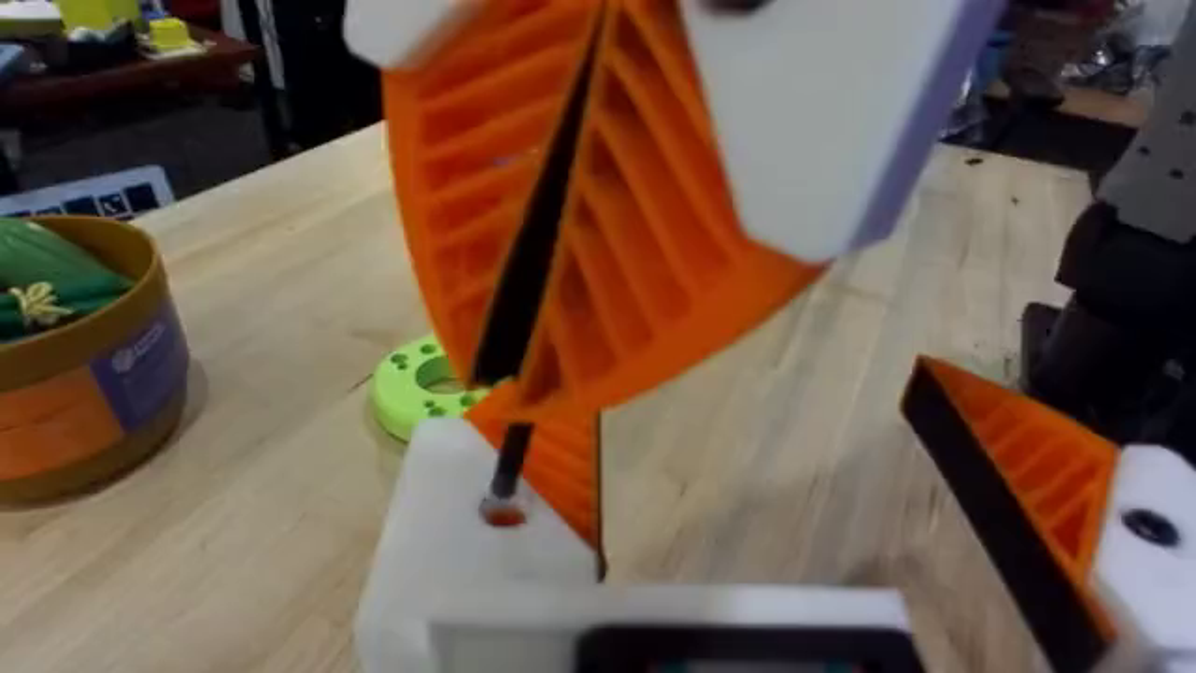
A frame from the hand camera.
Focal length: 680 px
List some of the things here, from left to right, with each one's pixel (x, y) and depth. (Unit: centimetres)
- green fabric bundle: [47, 281], 35.1 cm
- brown round container: [85, 402], 32.2 cm
- yellow box: [165, 34], 137.6 cm
- lime green plastic ring: [412, 386], 40.0 cm

